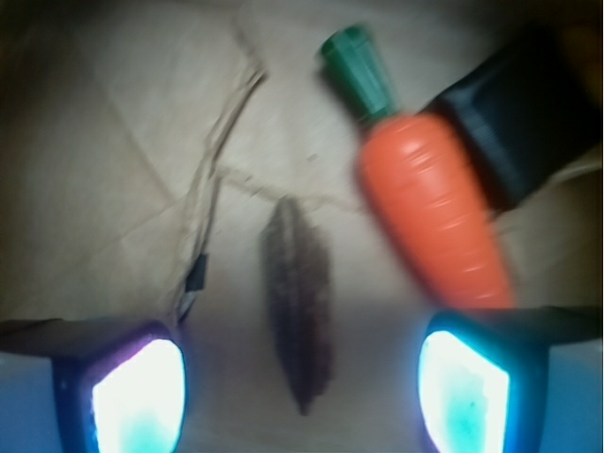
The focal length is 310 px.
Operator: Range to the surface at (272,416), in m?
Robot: 0.115 m
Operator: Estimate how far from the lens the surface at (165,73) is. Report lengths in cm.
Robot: 11.1 cm
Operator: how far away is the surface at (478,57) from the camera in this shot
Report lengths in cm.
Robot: 10.9 cm
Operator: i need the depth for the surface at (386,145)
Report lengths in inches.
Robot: 3.6 in
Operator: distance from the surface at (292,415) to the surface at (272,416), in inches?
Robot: 0.3 in
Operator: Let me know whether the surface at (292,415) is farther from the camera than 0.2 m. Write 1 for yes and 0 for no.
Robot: 0
